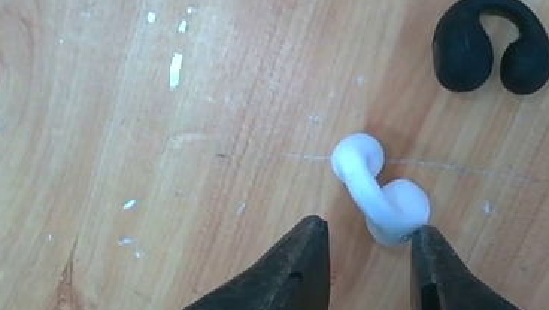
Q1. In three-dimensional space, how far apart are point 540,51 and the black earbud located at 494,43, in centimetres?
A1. ~1 cm

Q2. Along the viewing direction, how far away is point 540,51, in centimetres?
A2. 13 cm or so.

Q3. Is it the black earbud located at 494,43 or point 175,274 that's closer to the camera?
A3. The black earbud located at 494,43 is closer.

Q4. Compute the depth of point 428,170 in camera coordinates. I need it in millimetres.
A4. 154 mm or so.

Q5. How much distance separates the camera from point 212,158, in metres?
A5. Maybe 0.17 m.

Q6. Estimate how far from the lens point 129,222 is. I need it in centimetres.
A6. Maybe 18 cm.

